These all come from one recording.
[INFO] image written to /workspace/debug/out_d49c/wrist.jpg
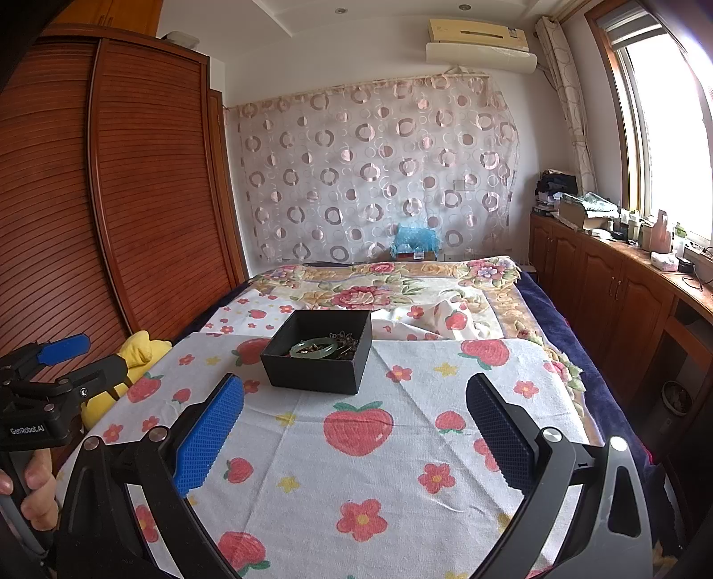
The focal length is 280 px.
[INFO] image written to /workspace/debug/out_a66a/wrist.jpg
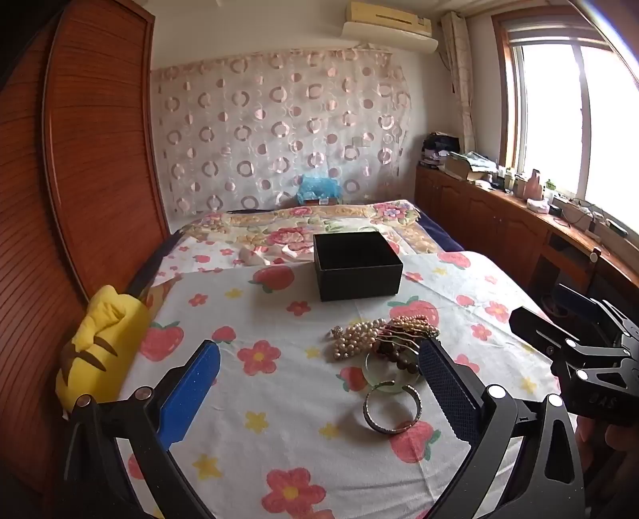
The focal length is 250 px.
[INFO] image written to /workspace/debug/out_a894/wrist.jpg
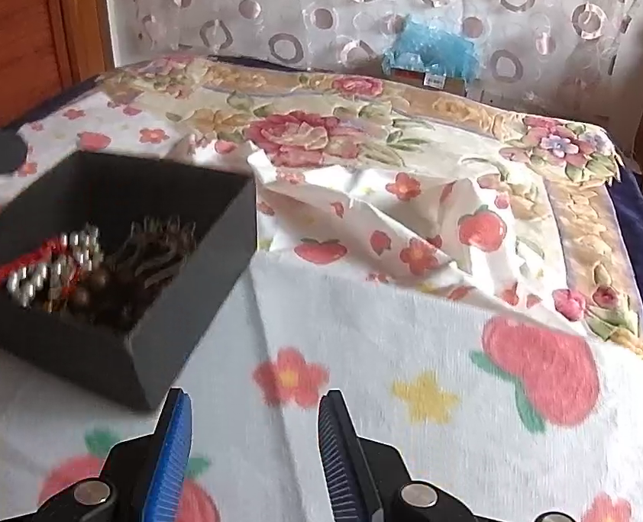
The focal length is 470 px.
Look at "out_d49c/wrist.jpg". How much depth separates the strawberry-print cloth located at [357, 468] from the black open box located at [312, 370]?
92 mm

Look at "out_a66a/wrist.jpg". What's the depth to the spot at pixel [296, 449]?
186 mm

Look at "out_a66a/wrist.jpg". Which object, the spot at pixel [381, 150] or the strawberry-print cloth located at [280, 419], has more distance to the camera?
The spot at pixel [381, 150]

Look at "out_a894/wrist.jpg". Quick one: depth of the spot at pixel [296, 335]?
239 mm

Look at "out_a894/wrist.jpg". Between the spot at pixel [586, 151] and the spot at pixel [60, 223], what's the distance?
1181 mm

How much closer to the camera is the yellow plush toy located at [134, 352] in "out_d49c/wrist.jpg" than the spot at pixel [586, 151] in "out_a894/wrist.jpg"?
508 mm

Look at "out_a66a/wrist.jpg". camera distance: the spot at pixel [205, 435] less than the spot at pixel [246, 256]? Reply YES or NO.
YES

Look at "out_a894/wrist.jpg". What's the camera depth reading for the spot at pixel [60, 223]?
264 mm

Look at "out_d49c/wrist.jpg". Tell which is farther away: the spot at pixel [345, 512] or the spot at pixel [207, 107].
The spot at pixel [207, 107]

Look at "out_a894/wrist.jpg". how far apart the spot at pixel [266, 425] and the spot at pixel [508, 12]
1928 mm

